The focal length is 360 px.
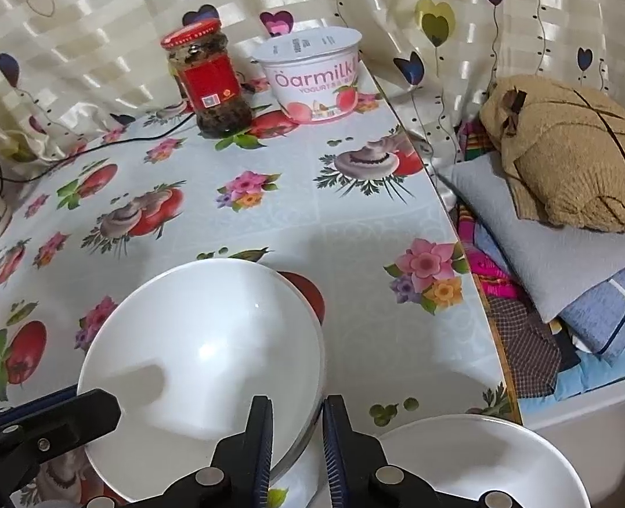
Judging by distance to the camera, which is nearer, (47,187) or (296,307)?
(296,307)

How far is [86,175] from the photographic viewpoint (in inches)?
16.95

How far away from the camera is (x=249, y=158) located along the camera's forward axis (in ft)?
1.130

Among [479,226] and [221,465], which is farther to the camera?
[479,226]

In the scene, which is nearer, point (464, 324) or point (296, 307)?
point (296, 307)

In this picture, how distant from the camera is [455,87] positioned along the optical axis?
1.529ft

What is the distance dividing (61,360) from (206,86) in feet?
0.974

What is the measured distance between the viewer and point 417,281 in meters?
0.214

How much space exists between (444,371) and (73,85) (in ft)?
1.875

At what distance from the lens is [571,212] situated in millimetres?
335

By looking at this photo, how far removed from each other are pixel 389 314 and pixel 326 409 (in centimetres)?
10.7

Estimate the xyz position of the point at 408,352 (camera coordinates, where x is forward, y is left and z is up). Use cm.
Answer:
(18.7, -5.4, -5.3)

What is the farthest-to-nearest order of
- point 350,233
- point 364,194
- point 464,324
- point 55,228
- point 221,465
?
point 55,228
point 364,194
point 350,233
point 464,324
point 221,465

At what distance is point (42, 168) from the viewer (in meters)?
0.509

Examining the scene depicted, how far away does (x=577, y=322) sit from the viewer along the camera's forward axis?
1.314 ft

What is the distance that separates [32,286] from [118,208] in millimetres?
130

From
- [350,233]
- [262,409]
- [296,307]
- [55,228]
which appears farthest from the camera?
[55,228]

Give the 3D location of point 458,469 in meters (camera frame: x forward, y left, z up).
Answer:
(0.105, -0.055, -0.076)

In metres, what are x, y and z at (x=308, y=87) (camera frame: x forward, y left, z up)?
(0.331, 0.002, 0.167)

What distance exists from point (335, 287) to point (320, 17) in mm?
401

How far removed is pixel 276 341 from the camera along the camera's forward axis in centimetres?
16.1

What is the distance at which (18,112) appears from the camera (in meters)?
0.427

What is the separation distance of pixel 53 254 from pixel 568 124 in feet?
2.065
